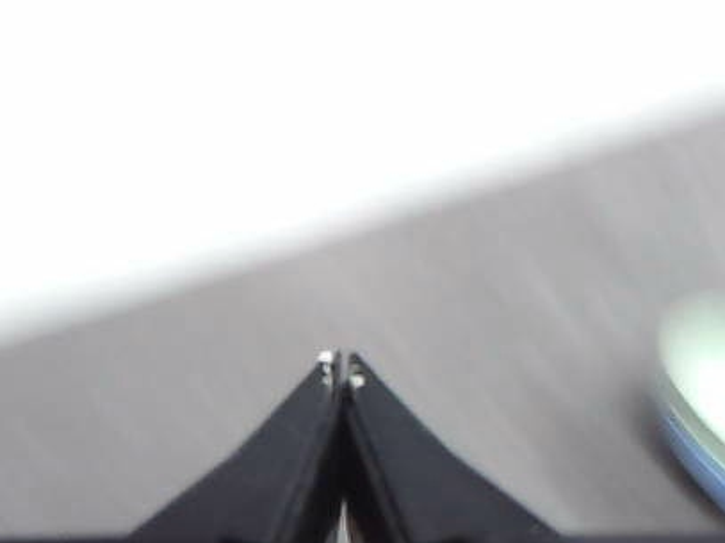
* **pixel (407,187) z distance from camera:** 0.97 m.
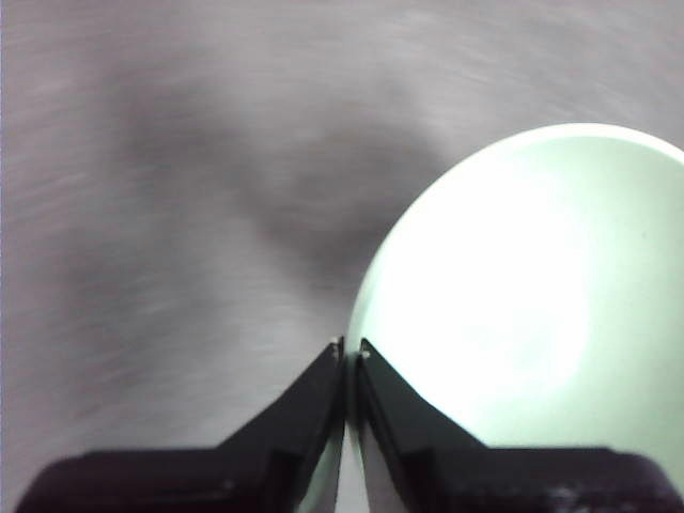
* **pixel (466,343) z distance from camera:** 0.17 m.
